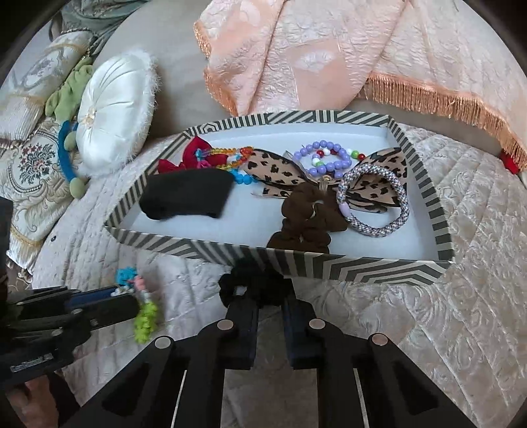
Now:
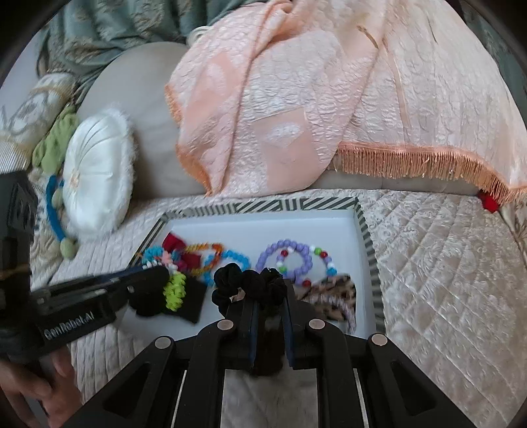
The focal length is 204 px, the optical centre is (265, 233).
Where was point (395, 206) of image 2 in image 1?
[424, 138]
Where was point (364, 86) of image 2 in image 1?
[393, 28]
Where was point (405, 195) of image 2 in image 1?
[433, 134]
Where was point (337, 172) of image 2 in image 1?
[367, 99]
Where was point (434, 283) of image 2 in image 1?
[471, 202]
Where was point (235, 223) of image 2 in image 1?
[265, 135]
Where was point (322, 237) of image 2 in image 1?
[358, 145]
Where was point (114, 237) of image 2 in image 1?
[128, 166]
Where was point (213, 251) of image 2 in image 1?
[241, 154]
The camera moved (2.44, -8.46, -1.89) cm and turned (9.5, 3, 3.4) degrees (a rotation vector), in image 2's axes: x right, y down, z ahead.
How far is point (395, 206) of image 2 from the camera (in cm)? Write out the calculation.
In image 1: (424, 138)
Lens distortion: too large to triangulate
Estimated depth: about 28.1 cm
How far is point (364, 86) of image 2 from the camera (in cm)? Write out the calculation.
In image 1: (393, 28)
Lens distortion: too large to triangulate
Estimated depth: about 21.2 cm
